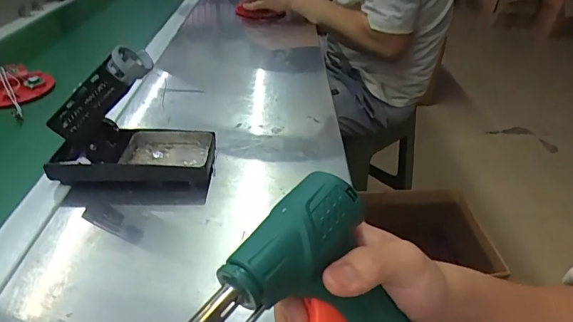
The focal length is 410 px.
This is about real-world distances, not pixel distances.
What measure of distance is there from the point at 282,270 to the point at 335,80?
3.141 feet

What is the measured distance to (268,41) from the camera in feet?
3.549

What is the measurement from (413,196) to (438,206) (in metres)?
0.102

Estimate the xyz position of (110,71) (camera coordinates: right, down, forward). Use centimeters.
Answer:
(-17.2, -8.8, 40.3)

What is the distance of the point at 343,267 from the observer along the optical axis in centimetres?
22.1

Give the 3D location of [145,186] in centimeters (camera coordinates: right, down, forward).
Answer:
(-15.1, 2.7, 43.8)

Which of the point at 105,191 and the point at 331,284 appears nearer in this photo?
the point at 331,284

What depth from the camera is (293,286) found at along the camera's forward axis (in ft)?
0.704

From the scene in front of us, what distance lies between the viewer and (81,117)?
422 mm

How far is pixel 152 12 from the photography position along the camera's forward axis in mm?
1002

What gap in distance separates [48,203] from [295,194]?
1.042ft

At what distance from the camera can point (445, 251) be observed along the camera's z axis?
1.239 m

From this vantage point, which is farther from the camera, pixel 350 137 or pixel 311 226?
pixel 350 137

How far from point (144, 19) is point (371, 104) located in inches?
24.09

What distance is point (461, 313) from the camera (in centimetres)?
30.3

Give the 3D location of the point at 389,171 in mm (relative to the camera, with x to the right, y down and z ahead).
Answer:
(381, 38, 1522)

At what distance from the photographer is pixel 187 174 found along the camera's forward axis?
435 millimetres

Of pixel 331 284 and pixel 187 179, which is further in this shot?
pixel 187 179

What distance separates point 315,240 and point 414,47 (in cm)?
83.0

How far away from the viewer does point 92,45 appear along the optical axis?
3.845 feet

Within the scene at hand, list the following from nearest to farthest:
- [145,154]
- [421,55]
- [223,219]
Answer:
[223,219] → [145,154] → [421,55]

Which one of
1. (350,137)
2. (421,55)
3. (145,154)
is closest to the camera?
(145,154)

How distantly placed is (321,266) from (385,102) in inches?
36.09
